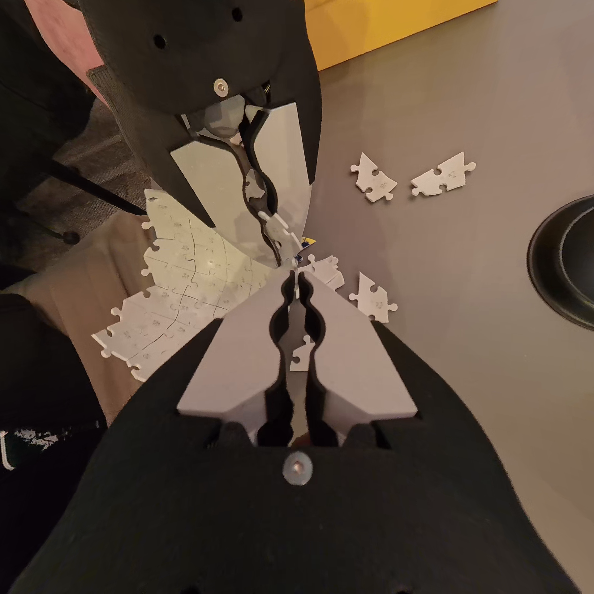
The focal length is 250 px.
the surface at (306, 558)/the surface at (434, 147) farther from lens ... The surface at (434, 147)
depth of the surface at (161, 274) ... 20 centimetres
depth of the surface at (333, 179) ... 22 centimetres
